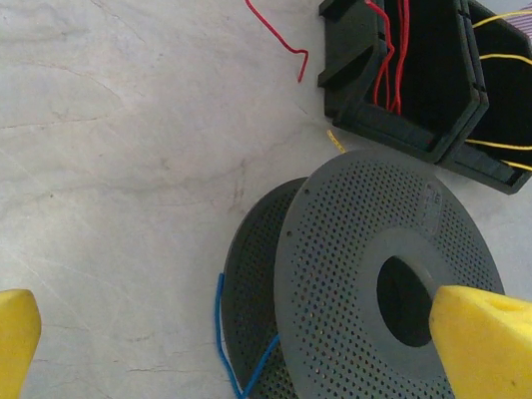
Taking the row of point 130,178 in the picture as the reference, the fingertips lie below it.
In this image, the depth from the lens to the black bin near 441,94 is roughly 36.9 centimetres.
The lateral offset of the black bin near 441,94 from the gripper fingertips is 20.0 centimetres to the right.
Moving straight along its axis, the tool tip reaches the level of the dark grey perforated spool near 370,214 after 14.0 centimetres.
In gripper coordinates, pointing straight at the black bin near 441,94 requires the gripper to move down.
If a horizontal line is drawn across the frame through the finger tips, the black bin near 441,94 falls above it.
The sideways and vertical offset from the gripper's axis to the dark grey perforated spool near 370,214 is 8.8 centimetres to the right and 6.8 centimetres down.
